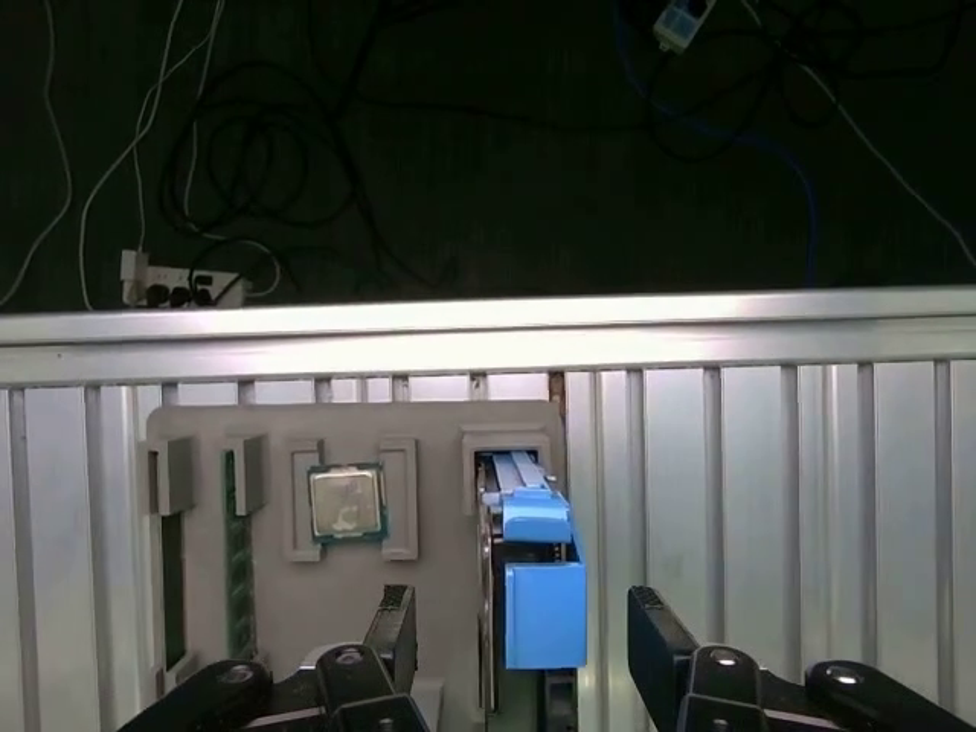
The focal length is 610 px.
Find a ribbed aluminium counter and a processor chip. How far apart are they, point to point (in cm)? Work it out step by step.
Ribbed aluminium counter: at (792, 504), depth ≈ 30.9 cm
Processor chip: at (345, 504), depth ≈ 28.9 cm
Offset in the image plane ≈ 22.5 cm
Depth offset = 30.9 − 28.9 = 2.0 cm
Straight-line distance = √(offset in the image plane² + depth offset²) = √(22.5² + 2.0²) = 22.6 cm
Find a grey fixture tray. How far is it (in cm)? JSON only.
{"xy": [426, 429], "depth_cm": 30.0}
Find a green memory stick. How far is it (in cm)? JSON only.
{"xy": [241, 549], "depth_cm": 28.8}
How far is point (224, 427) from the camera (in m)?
0.30
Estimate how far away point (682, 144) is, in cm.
113.4
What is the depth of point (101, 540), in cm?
30.9
